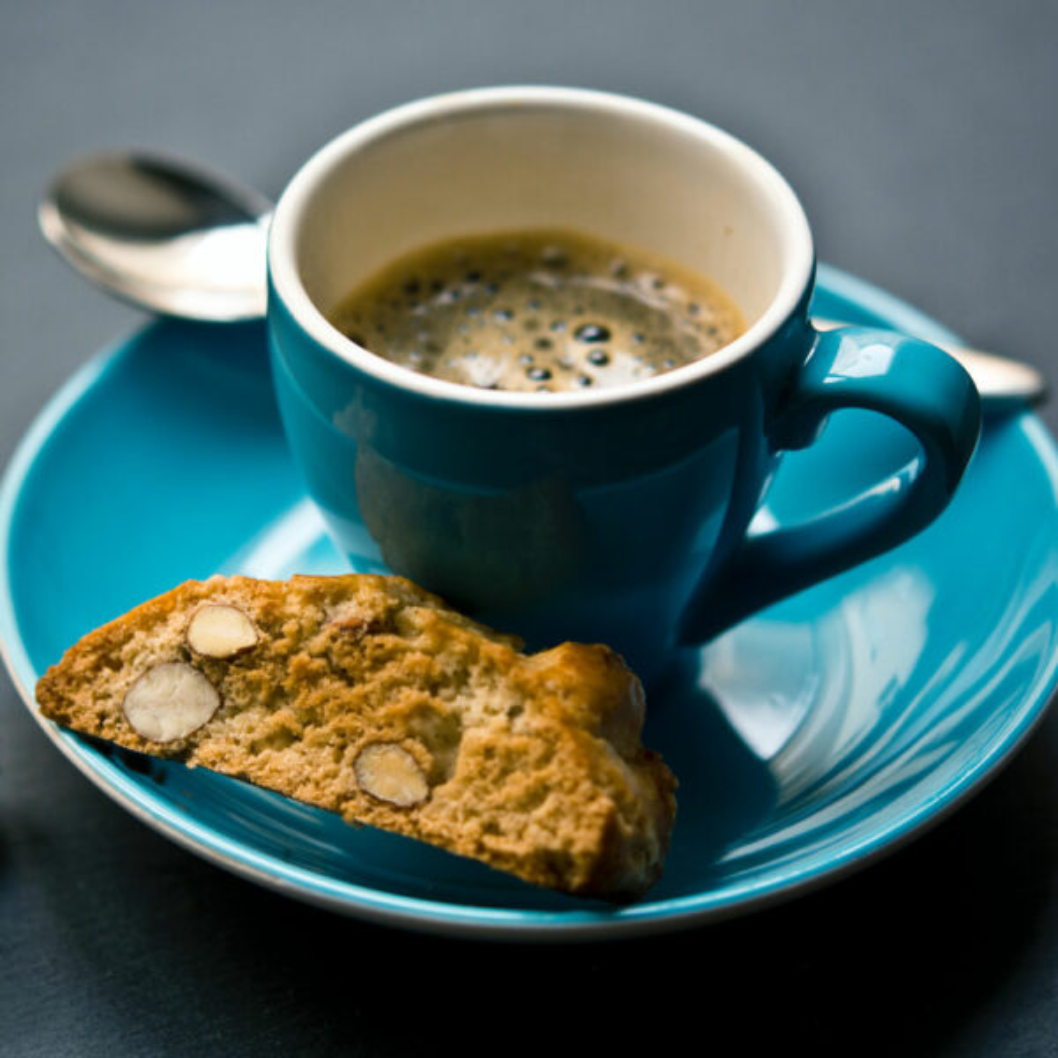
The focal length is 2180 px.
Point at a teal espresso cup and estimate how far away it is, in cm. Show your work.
Location: (612, 452)
Opposite edges: (274, 240), (919, 526)
Span in pixels = √((919 - 274)² + (526 - 240)²) = 706 px
Real span ≈ 7.9 cm
Distance from the camera = focal length · real span / span in pixels = 2180 · 7.9 / 706 = 24.4 cm
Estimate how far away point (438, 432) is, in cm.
22.9
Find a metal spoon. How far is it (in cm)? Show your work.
Location: (223, 251)
Opposite edges: (39, 208), (1041, 385)
Span in pixels = √((1041 - 39)² + (385 - 208)²) = 1018 px
Real span ≈ 14.4 cm
Distance from the camera = focal length · real span / span in pixels = 2180 · 14.4 / 1018 = 30.8 cm
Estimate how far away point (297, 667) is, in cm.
23.3
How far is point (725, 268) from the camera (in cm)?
26.8
